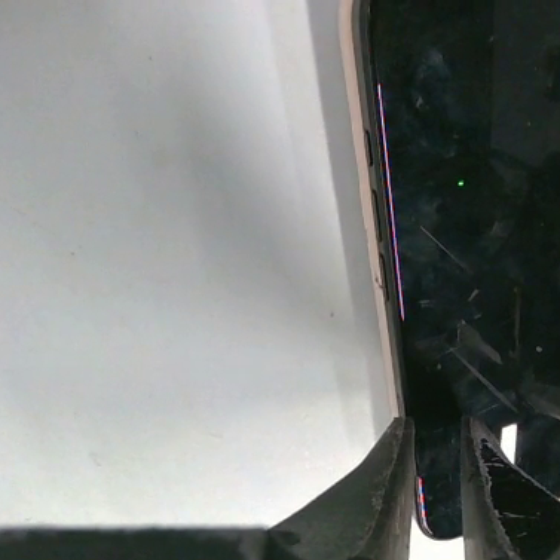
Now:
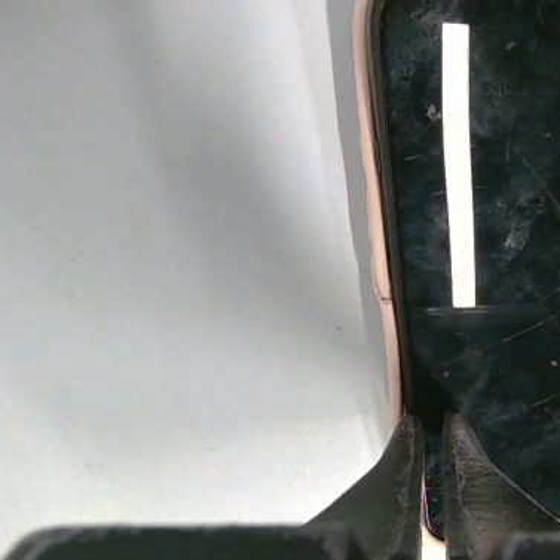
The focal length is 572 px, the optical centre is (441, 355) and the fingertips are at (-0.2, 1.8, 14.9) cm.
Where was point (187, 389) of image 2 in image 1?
[188, 377]
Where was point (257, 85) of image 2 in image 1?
[244, 82]
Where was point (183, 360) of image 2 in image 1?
[182, 348]
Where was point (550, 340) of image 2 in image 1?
[535, 327]
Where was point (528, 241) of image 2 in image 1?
[512, 229]
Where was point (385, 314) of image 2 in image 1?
[376, 301]
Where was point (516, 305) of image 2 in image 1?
[503, 292]
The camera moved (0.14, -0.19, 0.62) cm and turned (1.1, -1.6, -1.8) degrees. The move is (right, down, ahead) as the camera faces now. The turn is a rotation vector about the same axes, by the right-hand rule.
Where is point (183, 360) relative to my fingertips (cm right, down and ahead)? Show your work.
Match in image 1: (182, 348)
Lens distortion: small
With the camera's turn undone = (182, 348) rotated by (-1.1, 1.6, 1.8) degrees = (201, 351)
Shift in x = 201 - 183 = 18 px
Pixels from centre = 201 - 441 = -240 px
Depth = (focal length * move right - pixels from centre * move ahead) / shift = (572 * 0.14 - (-240) * 0.62) / 18 = (80.08 - (-148.8)) / 18 = 228.88 / 18 = 12.7 cm
Right of the camera = (x - centre x) * depth / focal length = (183 - 441) * 12.7 / 572 = -5.7 cm
Down from the camera = (y - centre y) * depth / focal length = (360 - 355) * 12.7 / 572 = 0.1 cm
Offset = (right, down, depth) - fingertips = (-5.7, 0.1, 12.7) - (-0.2, 1.8, 14.9) = (-5.5, -1.7, -2.2) cm
Would closing now pinch that exact spot? no
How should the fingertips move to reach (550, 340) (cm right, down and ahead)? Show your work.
Match in image 1: (535, 327)
Lens distortion: small
With the camera's turn undone = (535, 327) rotated by (-1.1, 1.6, 1.8) degrees = (552, 341)
Shift in x = 552 - 550 = 2 px, too small to triangulate
Estimated depth ~ 14.4 cm
Right of the camera = (x - centre x) * depth / focal length = (550 - 441) * 14.4 / 572 = 2.7 cm
Down from the camera = (y - centre y) * depth / focal length = (340 - 355) * 14.4 / 572 = -0.4 cm
Offset = (right, down, depth) - fingertips = (2.7, -0.4, 14.4) - (-0.2, 1.8, 14.9) = (2.9, -2.2, -0.5) cm
Would closing now pinch that exact spot? maybe
